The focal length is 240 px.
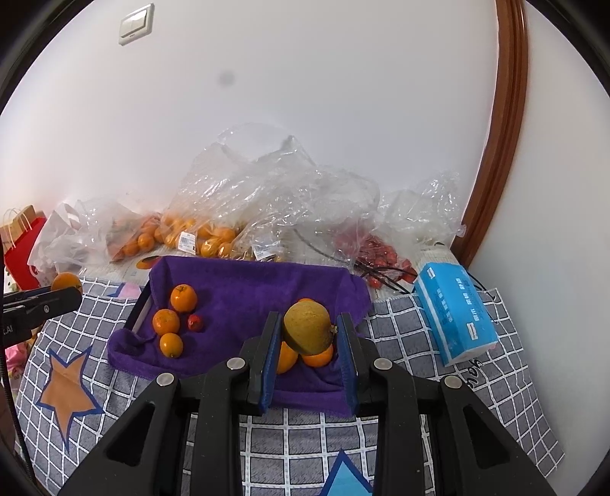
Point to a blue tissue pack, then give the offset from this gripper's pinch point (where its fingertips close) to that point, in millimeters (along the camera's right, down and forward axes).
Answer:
(455,313), offset (199, 36, 142)

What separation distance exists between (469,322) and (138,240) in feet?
2.022

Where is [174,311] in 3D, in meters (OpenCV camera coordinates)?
(-0.210, 0.079, 0.316)

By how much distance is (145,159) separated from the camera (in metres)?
0.393

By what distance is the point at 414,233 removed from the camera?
428mm

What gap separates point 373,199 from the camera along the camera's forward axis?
29.4cm

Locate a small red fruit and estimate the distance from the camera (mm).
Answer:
(195, 322), 288 mm

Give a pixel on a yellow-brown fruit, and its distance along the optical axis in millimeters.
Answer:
(308, 327), 109 millimeters

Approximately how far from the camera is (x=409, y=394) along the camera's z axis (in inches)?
2.40

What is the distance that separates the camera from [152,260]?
40.3 centimetres

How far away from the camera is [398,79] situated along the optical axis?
1.042 feet

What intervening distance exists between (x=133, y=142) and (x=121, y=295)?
33.0 centimetres

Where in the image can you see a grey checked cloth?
(76, 343)

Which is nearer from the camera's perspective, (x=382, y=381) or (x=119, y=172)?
(x=382, y=381)

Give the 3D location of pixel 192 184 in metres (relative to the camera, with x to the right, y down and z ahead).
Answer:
(-0.213, -0.136, 0.375)

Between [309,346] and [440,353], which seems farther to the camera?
[440,353]

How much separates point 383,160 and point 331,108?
14.8 centimetres

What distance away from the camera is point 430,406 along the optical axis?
6.2cm

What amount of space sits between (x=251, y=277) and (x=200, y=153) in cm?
22.3

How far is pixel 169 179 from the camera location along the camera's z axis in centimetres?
43.1

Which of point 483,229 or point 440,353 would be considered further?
point 483,229

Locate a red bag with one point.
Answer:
(19,256)
